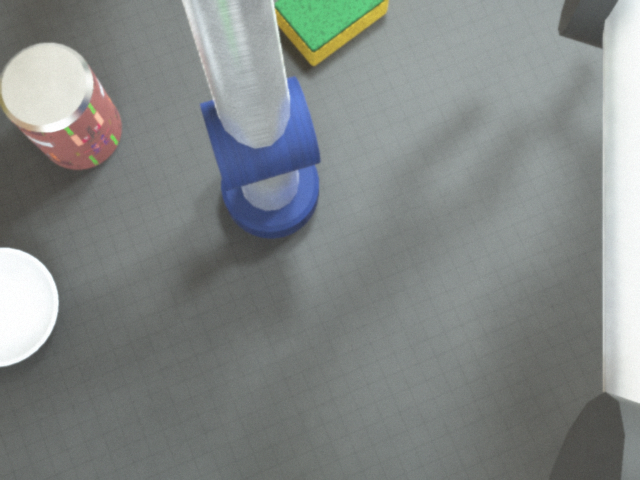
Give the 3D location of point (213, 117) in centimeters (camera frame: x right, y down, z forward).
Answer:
(-7.1, -8.2, 57.7)

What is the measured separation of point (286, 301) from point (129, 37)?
28.6 cm

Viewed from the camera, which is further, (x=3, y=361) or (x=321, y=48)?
(x=321, y=48)

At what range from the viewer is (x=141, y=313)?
742 millimetres

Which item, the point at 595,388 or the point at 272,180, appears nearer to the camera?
the point at 272,180

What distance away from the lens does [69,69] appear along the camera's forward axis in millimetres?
670

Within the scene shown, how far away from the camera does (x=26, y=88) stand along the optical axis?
66.7 centimetres

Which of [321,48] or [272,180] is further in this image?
[321,48]

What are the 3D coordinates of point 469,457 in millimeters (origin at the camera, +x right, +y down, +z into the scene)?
(125, 182, 719)

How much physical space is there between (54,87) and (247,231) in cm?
19.8

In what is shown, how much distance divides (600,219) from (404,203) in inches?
6.84

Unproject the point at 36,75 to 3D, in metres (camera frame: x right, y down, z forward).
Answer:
(-0.220, -0.128, 0.669)

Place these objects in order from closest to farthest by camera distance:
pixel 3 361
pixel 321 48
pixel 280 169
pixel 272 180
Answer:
pixel 280 169, pixel 272 180, pixel 3 361, pixel 321 48

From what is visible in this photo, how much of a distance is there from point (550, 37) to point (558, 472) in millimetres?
566

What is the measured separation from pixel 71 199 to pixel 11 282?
0.088m

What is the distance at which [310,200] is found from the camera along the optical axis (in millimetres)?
727

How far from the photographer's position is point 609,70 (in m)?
0.414

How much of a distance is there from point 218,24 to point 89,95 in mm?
241

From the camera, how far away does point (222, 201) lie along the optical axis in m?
0.763

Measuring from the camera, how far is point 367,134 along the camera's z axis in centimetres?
77.6

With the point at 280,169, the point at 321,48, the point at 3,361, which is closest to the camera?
the point at 280,169

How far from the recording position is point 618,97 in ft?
1.291

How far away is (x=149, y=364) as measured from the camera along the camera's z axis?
0.733 metres
